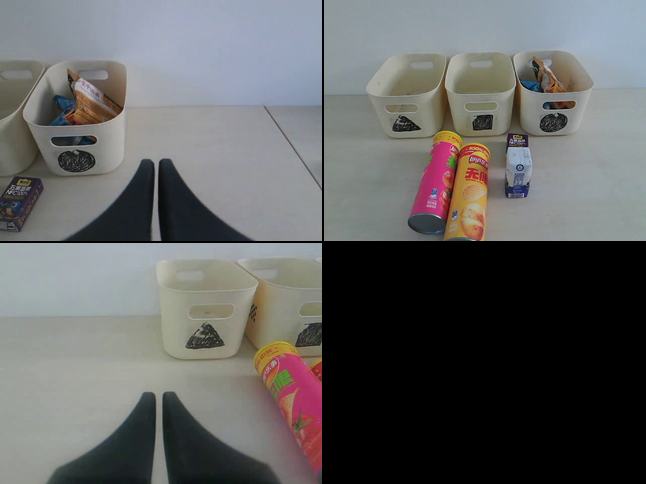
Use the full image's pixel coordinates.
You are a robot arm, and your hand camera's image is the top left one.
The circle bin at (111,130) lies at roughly 436 millimetres from the camera.
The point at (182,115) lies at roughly 675 millimetres from the camera.
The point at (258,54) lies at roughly 611 millimetres from the camera.
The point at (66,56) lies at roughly 596 millimetres from the camera.
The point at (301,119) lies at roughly 669 millimetres from the camera.
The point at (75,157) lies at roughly 466 millimetres from the camera.
